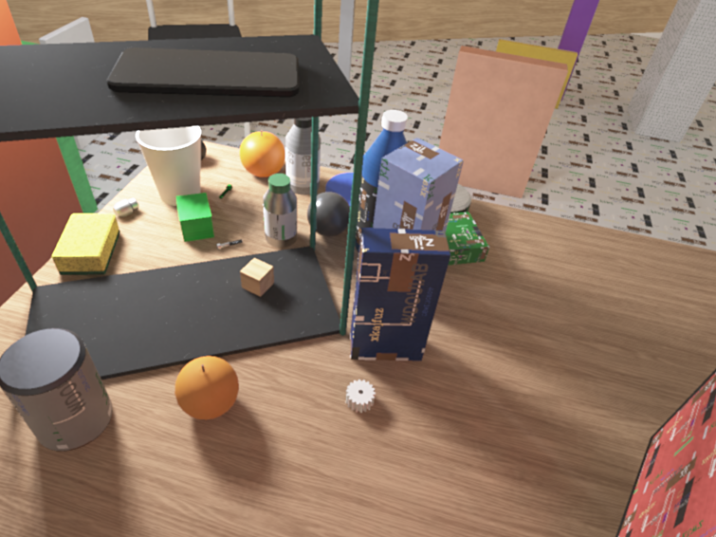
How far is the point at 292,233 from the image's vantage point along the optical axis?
0.756 meters

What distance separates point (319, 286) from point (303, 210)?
17.7cm

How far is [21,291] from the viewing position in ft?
2.183

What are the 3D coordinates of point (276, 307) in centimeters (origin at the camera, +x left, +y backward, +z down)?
(10.5, -67.0, 5.1)

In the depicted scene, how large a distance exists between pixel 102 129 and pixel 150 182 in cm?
48.6

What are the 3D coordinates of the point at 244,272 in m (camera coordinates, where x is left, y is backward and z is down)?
(0.146, -0.668, 0.006)

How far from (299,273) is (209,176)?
0.284 meters

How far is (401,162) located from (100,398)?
401 millimetres

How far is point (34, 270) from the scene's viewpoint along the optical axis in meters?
1.089

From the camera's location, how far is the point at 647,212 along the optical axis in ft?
8.305

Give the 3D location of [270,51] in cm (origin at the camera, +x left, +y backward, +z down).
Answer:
(8.6, -50.9, -21.3)

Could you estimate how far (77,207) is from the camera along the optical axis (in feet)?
3.841

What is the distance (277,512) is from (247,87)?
15.34 inches

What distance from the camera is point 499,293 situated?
731mm

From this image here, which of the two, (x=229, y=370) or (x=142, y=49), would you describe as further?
(x=229, y=370)

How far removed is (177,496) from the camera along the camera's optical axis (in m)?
0.500

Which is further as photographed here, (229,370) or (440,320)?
(440,320)

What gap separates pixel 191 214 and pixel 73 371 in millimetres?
321

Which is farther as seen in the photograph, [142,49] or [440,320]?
[440,320]

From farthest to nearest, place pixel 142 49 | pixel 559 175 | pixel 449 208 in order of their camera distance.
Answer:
pixel 559 175
pixel 449 208
pixel 142 49

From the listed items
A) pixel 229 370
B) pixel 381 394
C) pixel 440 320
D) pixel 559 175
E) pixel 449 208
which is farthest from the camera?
pixel 559 175

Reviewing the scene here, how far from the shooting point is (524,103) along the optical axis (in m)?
2.221

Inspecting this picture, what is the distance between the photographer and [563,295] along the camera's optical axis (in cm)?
73.8
